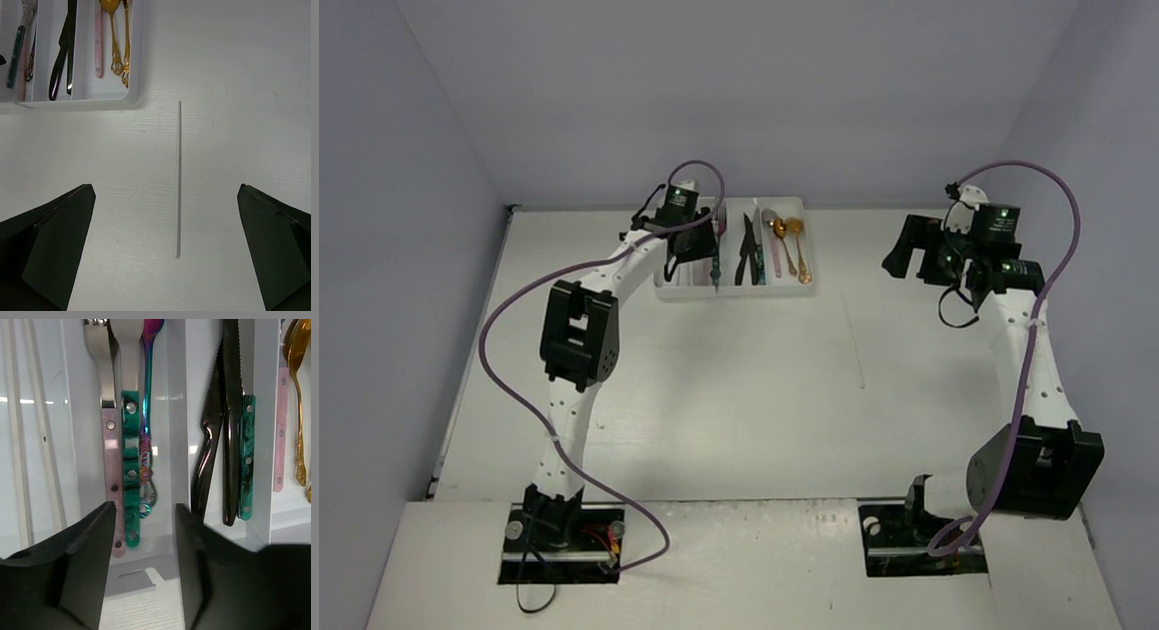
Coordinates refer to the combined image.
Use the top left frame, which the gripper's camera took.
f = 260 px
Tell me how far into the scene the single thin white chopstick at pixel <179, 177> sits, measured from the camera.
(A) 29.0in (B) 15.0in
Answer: (B) 15.0in
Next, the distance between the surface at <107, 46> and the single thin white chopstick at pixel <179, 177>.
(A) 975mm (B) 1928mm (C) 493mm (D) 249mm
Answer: (D) 249mm
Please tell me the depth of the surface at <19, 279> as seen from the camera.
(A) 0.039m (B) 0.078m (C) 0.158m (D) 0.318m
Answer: (B) 0.078m
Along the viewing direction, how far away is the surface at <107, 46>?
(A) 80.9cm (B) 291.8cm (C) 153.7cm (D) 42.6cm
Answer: (D) 42.6cm
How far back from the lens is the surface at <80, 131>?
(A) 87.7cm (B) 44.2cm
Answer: (B) 44.2cm
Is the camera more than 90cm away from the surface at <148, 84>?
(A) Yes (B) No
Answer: (B) No
